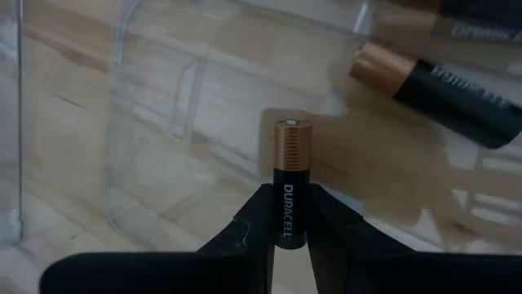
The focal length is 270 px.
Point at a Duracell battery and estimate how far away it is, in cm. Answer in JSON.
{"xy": [421, 85], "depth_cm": 8.0}
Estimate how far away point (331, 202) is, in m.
0.08
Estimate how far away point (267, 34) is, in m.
0.10
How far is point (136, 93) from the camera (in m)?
0.14
